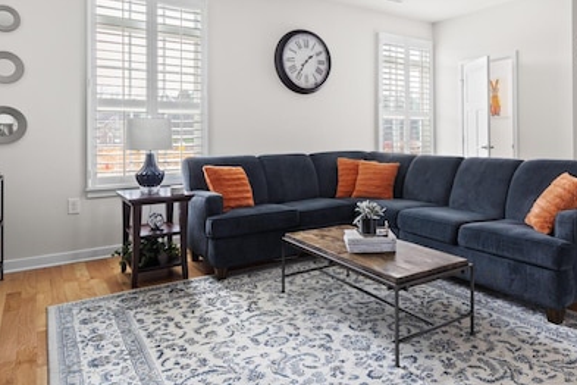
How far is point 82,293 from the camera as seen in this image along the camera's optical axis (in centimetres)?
349

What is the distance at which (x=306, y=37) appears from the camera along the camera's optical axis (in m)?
5.19

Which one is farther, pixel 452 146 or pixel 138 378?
pixel 452 146

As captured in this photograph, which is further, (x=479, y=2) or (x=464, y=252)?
(x=479, y=2)

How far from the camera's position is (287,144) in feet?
17.2

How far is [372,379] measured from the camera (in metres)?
2.13

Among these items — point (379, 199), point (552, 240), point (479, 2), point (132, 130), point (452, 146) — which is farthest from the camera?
point (452, 146)

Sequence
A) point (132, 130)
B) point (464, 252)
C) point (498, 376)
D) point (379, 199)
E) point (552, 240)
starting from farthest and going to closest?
point (379, 199) → point (132, 130) → point (464, 252) → point (552, 240) → point (498, 376)

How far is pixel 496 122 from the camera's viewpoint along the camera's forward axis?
544 centimetres

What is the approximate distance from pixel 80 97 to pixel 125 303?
1932mm

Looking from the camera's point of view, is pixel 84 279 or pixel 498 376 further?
pixel 84 279

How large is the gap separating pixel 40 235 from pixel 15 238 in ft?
0.55

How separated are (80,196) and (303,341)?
265cm

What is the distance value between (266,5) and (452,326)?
3874mm

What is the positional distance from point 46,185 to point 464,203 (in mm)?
3517

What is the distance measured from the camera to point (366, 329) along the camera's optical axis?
103 inches

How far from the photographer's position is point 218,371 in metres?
2.31

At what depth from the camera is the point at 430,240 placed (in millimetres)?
3408

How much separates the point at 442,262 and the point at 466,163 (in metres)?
1.75

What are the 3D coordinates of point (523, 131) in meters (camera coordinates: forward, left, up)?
(5.17, -2.88, 0.74)

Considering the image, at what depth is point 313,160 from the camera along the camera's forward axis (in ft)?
15.7

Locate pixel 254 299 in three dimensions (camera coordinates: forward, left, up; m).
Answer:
(3.20, 0.21, -0.70)

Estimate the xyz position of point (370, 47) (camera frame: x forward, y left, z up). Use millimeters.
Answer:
(5733, -1091, 1917)
